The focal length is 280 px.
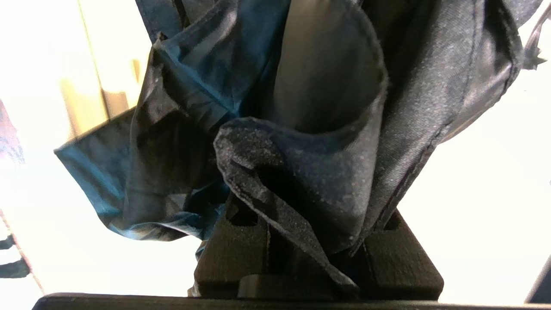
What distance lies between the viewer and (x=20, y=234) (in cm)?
50.9

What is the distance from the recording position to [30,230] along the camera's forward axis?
1.681 ft

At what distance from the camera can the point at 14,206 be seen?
487mm

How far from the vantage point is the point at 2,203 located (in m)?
0.478

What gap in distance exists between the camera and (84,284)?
0.595 metres

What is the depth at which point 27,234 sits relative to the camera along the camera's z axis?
513mm

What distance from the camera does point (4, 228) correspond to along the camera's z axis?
1.615ft
